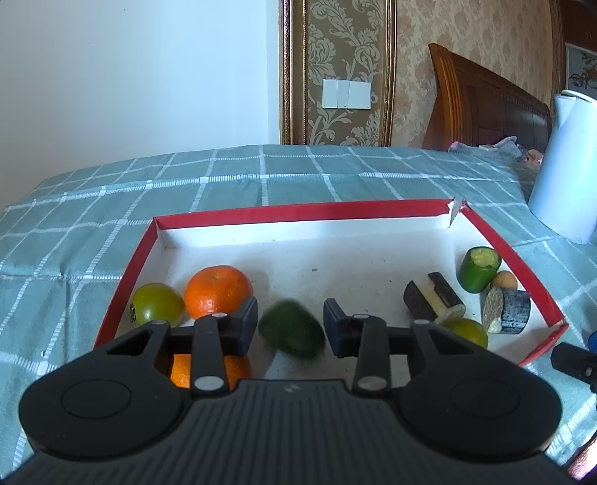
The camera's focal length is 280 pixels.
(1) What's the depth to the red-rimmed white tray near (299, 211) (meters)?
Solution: 0.254 m
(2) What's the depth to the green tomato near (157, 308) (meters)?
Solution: 0.156 m
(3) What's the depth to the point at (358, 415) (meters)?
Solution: 0.049 m
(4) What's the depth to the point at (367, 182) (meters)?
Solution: 0.397 m
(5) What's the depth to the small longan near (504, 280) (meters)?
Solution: 0.176 m
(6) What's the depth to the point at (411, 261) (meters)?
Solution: 0.235 m
